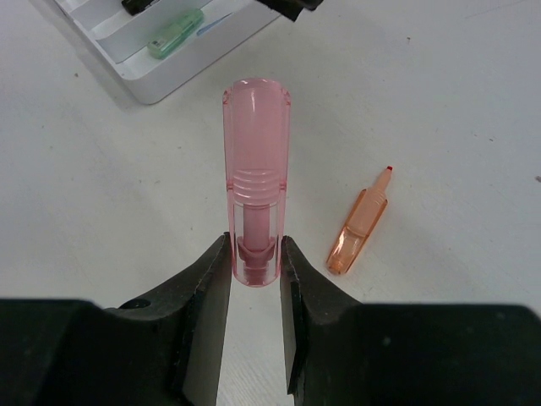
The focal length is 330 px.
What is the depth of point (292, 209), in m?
0.323
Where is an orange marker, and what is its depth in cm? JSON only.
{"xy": [370, 203], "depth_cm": 30.5}
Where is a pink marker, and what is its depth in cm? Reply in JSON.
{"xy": [256, 103], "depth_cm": 12.4}
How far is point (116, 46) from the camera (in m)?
0.391
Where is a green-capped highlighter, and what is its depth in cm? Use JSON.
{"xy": [188, 21], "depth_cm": 41.0}
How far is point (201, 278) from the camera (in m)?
0.094
